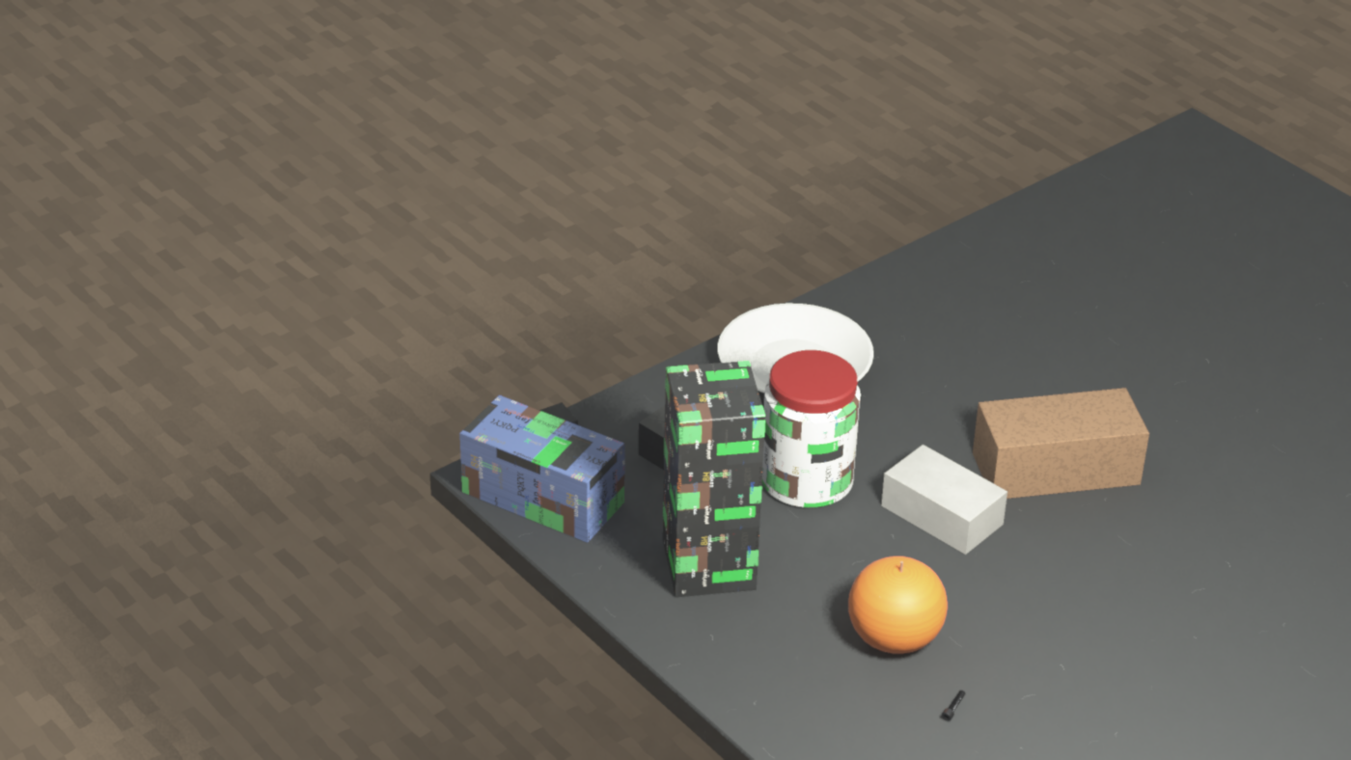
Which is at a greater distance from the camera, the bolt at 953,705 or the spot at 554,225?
The spot at 554,225
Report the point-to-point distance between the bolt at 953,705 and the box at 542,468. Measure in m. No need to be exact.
0.4 metres
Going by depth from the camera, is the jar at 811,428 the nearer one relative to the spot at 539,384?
Yes
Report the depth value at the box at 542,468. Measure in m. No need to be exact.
2.2 metres
